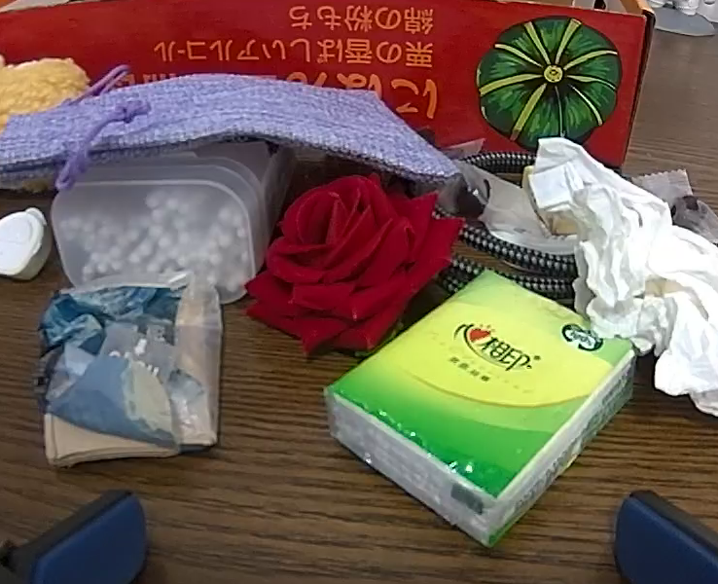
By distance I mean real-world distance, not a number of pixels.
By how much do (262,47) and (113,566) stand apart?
226mm

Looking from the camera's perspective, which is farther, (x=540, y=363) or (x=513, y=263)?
(x=513, y=263)

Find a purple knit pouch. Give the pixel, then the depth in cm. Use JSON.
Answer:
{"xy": [226, 126], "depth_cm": 19.2}

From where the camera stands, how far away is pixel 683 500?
0.514 ft

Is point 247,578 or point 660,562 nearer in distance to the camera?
point 660,562

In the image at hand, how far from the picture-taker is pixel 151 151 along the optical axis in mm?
190

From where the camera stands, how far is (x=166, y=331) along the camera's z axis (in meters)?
0.18

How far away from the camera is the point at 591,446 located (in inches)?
6.78

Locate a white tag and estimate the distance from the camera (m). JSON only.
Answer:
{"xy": [17, 242], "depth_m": 0.235}

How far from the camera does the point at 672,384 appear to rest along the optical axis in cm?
16.0

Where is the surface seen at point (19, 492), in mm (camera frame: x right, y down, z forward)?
(-85, 49, 161)

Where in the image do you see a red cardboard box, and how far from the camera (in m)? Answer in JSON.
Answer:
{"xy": [304, 57], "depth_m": 0.287}

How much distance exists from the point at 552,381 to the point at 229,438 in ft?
0.26

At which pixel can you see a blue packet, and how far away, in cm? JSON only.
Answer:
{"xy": [133, 369], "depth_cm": 16.7}

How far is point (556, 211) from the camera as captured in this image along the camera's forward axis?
187mm

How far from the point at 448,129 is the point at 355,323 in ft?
0.46

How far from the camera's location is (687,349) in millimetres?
161

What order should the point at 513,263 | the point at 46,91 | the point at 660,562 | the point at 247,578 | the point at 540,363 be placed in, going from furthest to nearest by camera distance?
the point at 46,91 → the point at 513,263 → the point at 540,363 → the point at 247,578 → the point at 660,562

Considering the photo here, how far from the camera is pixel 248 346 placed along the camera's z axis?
206 millimetres

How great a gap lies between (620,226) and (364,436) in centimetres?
8.3

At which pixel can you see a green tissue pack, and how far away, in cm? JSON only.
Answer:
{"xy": [484, 403], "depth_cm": 15.8}

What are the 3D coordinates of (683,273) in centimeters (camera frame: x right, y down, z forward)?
(8.1, -0.5, 16.9)
